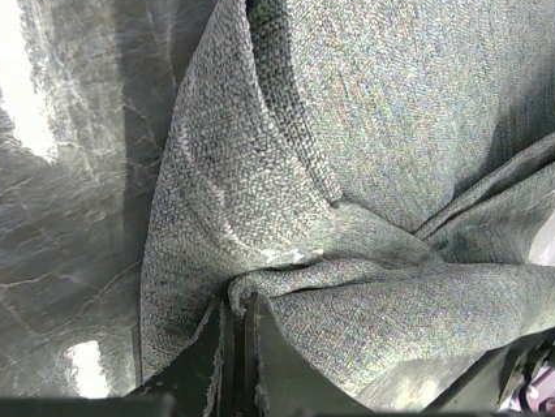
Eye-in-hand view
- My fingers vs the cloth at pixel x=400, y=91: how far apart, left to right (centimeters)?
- Right: 5.2 cm.
